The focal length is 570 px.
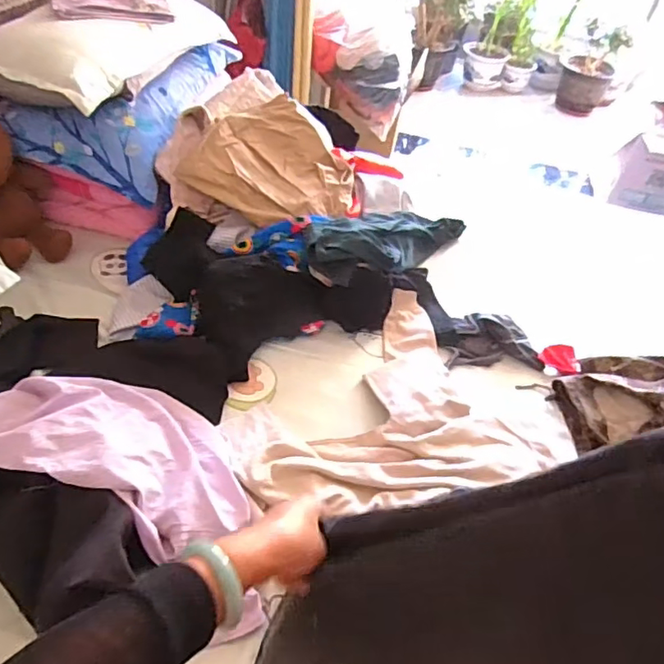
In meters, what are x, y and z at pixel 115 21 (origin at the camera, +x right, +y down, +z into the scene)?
(-0.509, -0.728, 1.335)

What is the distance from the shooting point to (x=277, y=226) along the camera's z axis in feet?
4.405

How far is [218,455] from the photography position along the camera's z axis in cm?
94.5

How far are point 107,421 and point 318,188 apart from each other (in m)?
0.787

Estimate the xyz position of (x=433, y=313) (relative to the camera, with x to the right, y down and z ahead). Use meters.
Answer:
(0.240, -0.042, 1.357)

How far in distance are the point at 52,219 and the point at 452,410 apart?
107.8 cm

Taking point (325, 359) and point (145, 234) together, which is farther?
point (145, 234)

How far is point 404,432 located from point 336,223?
0.534 meters

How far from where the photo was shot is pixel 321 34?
8.501 ft

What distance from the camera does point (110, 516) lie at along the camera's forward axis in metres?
0.778

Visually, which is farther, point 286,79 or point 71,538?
point 286,79

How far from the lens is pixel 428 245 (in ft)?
5.130

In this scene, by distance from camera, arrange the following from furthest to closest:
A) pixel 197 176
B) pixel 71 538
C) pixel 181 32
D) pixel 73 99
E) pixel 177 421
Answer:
pixel 181 32
pixel 197 176
pixel 73 99
pixel 177 421
pixel 71 538

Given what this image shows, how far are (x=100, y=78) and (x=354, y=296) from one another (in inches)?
28.79

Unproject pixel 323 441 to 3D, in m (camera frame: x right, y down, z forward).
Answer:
(-0.016, 0.215, 1.108)

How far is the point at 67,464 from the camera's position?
2.695 ft

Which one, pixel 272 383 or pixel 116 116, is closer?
pixel 272 383

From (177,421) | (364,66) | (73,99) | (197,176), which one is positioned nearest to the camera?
(177,421)

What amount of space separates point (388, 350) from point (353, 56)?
1764 mm

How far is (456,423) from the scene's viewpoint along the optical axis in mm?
1113

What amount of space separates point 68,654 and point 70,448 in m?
0.599

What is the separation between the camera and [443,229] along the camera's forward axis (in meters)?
1.591

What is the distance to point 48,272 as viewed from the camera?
136.5 cm
